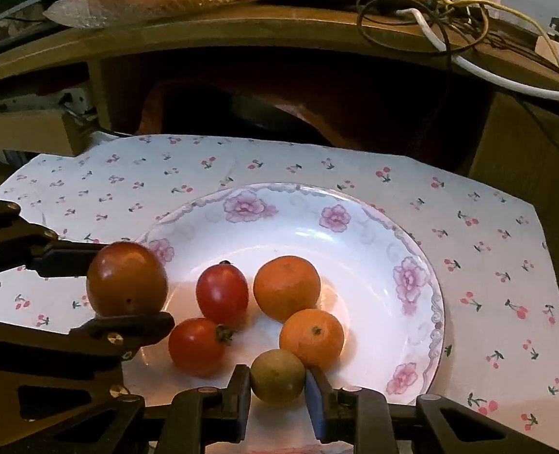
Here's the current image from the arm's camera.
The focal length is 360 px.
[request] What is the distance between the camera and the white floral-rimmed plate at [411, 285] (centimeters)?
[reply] 18.3 cm.
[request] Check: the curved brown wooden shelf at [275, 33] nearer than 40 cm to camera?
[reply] Yes.
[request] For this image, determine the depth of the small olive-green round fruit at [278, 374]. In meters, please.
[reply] 0.129 m.
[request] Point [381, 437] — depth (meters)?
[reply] 0.064 m.
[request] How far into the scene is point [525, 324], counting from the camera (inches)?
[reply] 7.3 in.
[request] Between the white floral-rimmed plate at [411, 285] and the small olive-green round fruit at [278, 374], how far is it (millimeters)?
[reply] 94 mm.
